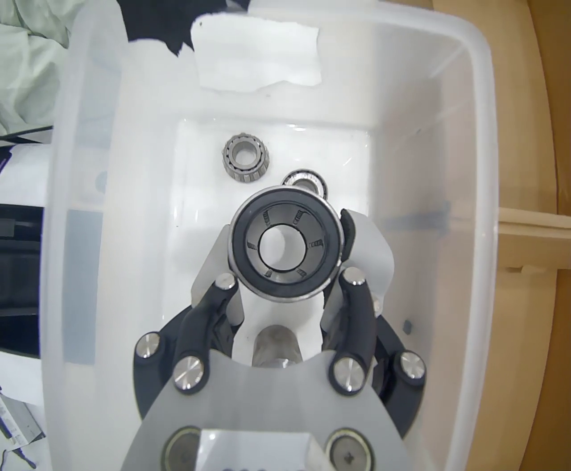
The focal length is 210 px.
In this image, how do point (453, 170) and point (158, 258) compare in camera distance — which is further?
point (158, 258)

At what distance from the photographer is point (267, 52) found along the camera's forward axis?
114 millimetres

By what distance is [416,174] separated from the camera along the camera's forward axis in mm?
130

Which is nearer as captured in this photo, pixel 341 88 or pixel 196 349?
pixel 196 349

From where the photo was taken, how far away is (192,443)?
45mm

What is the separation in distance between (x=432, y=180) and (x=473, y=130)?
31 mm

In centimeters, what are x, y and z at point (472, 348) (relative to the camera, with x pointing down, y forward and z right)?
(5.5, 8.8, 8.7)

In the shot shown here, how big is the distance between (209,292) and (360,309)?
57mm

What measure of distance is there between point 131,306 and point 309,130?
0.691 feet

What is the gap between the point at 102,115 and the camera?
0.332ft

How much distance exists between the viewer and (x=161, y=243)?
17.6 centimetres

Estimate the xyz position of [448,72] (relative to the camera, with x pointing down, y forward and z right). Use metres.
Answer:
(-0.082, 0.104, 0.090)

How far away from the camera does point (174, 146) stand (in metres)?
0.178

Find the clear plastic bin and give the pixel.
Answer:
(80,188)

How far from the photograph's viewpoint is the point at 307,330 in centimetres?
17.9

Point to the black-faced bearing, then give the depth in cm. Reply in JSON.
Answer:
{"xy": [286, 209], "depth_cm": 10.7}

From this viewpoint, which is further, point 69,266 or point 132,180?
point 132,180

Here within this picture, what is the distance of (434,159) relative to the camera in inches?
4.58

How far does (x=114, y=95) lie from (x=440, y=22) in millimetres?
169
